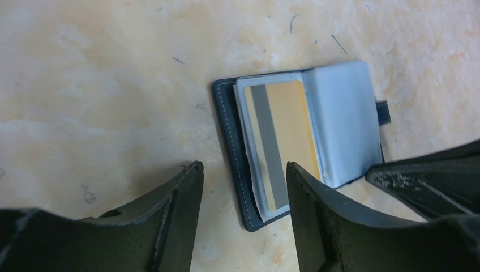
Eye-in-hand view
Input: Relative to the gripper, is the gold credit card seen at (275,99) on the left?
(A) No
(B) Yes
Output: (A)
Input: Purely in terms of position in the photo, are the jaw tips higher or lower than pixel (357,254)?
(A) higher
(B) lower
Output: (A)
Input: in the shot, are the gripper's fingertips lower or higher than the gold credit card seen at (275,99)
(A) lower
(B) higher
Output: (A)
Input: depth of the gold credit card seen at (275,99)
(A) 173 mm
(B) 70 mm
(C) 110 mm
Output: (A)
